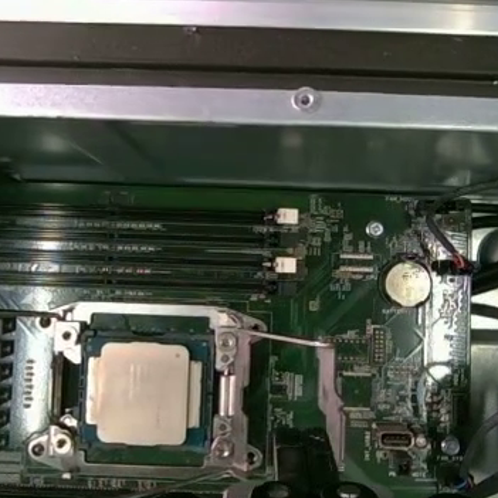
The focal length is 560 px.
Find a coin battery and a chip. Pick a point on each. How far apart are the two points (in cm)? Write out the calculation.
Coin battery: at (409, 281), depth ≈ 24.7 cm
Chip: at (144, 393), depth ≈ 24.0 cm
Gap in the image plane ≈ 12.5 cm
Depth gap = 24.7 - 24.0 = 0.7 cm
Distance = √(gap in the image plane² + depth gap²) = √(12.5² + 0.7²) = 12.5 cm
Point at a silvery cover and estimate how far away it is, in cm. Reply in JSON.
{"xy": [227, 379], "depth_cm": 24.0}
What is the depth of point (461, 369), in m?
0.250
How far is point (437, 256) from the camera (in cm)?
25.3
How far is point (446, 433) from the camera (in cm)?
24.7
